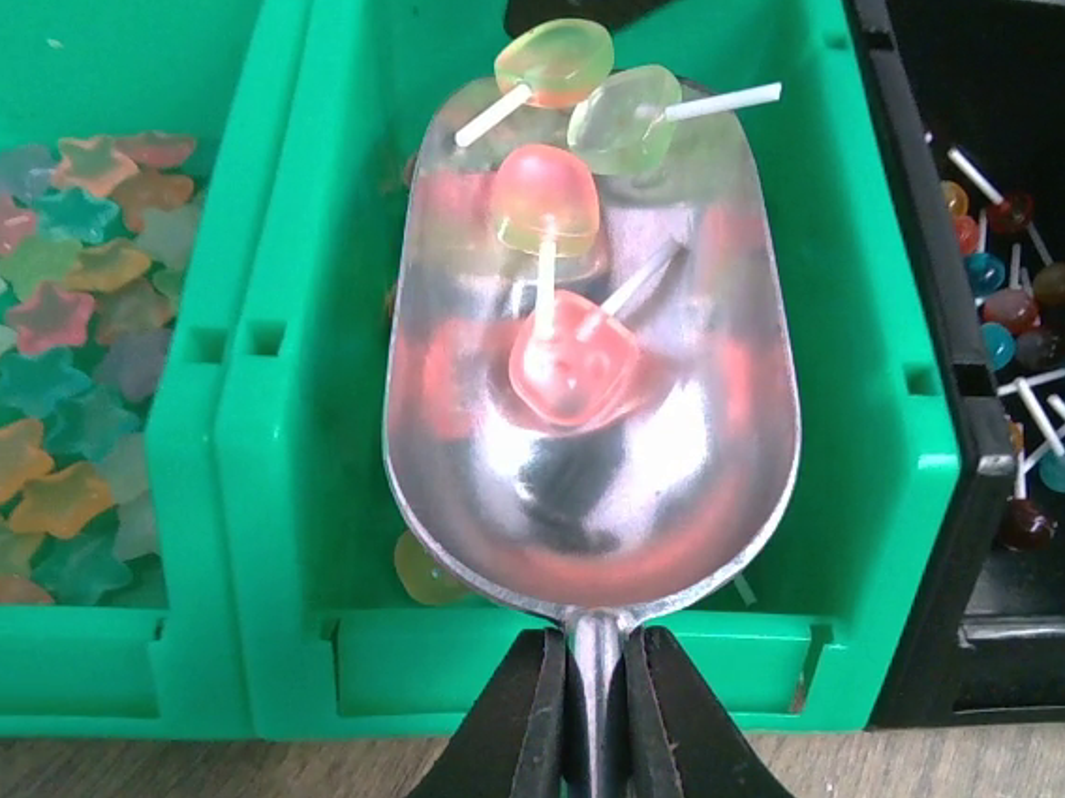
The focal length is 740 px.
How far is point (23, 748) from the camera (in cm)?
15.7
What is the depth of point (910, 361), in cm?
13.3
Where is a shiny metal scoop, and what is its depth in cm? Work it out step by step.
Location: (603, 526)
Endpoints: (385, 445), (788, 495)
Apparent size = √((788 − 385)² + (495 − 445)²) = 406 px
True size ≈ 5.3 cm
Distance from the camera = focal length × true size ÷ apparent size = 740 × 5.3 ÷ 406 = 9.7 cm
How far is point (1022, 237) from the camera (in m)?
0.252
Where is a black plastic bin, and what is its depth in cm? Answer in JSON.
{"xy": [1054, 79], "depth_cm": 21.4}
